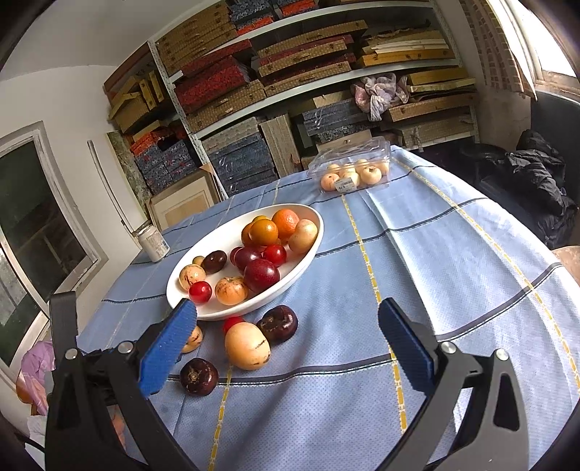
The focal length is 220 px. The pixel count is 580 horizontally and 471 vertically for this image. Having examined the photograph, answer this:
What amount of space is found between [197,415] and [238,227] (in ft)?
1.102

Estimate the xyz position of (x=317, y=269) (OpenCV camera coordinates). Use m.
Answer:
(0.040, 0.038, 0.278)

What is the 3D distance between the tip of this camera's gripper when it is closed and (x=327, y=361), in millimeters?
86

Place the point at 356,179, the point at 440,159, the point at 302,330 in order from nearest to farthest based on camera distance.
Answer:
the point at 302,330, the point at 356,179, the point at 440,159

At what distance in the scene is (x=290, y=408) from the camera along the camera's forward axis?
0.455 ft

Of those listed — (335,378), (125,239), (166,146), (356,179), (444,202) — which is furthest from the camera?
(166,146)

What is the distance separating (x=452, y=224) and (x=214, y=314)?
0.308 metres

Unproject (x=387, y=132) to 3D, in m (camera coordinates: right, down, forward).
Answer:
(0.636, -0.669, 1.182)

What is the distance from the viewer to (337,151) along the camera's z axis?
0.461m

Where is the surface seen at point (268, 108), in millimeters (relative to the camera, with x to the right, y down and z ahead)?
(-114, -844, 1272)

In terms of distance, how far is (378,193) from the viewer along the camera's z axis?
1.229 ft

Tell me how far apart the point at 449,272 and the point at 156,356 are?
0.807ft

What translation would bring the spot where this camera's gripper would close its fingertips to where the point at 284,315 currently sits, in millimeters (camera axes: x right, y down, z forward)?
(-3, 38, 77)

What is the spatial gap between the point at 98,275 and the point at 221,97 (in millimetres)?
1356

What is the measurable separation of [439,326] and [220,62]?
4.662 ft

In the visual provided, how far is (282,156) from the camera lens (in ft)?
4.441

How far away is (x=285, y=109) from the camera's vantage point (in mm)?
1272

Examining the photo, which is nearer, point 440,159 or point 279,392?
point 279,392

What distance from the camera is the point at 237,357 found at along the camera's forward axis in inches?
6.75

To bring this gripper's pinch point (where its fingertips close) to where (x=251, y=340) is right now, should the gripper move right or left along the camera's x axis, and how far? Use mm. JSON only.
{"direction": "left", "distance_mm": 31}

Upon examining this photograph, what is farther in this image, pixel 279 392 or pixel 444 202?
pixel 444 202

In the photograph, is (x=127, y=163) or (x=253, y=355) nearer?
(x=253, y=355)

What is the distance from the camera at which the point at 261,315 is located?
24.5 cm

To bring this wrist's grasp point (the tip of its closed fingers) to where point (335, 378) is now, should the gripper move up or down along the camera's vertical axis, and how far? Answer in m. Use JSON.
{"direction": "down", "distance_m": 0.077}

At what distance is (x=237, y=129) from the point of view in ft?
4.173

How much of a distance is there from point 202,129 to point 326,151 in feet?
3.676

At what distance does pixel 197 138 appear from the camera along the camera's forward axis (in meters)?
1.293
